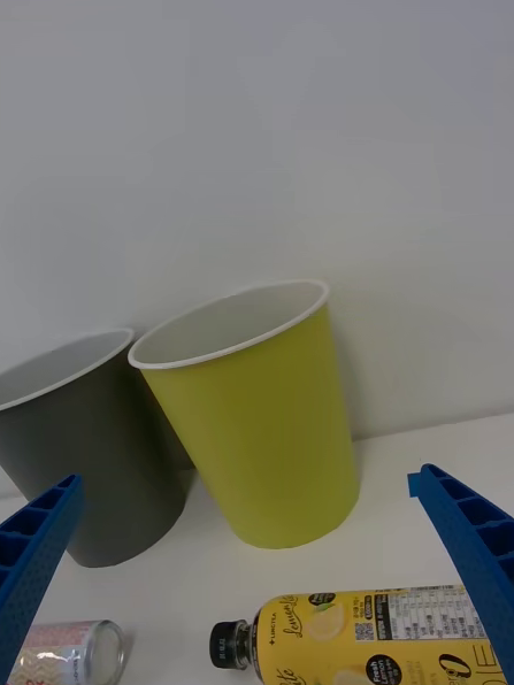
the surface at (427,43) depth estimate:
16.7 inches
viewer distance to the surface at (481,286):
19.4 inches
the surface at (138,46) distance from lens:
18.5 inches
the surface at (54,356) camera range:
23.6 inches
